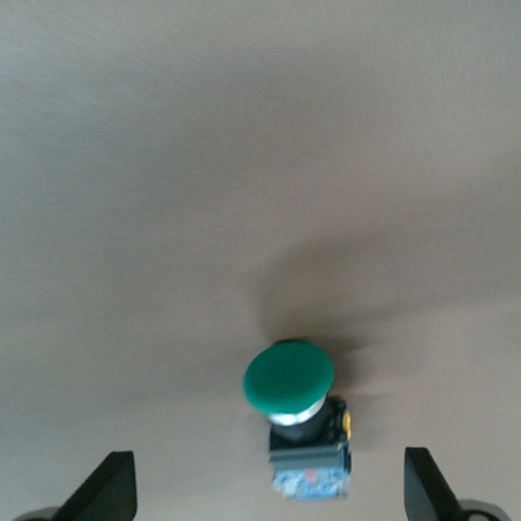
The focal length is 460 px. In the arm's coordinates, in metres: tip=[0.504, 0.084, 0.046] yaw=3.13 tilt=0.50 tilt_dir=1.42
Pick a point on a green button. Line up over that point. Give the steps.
Green button: pixel (292, 401)
Where the gripper would land: (279, 407)
Gap right in the image ~ 0.005 m
Gap up in the image ~ 0.002 m
Image right, in the arm's axes = (cos(yaw), sin(yaw)) = (cos(3.13), sin(3.13)) = (-1.000, 0.012)
Image up, in the arm's axes = (-sin(yaw), cos(yaw)) = (-0.012, -1.000)
Move = gap right * image right + gap up * image up = 0.005 * (-1.000, 0.012) + 0.002 * (-0.012, -1.000) = (-0.005, -0.002) m
Target = tip + move = (0.504, 0.084) + (-0.005, -0.002) = (0.499, 0.082) m
Distance to move = sqrt((-0.005)**2 + (-0.002)**2) = 0.005 m
Lined up before moving (within 0.02 m)? 0.005 < 0.02, so yes
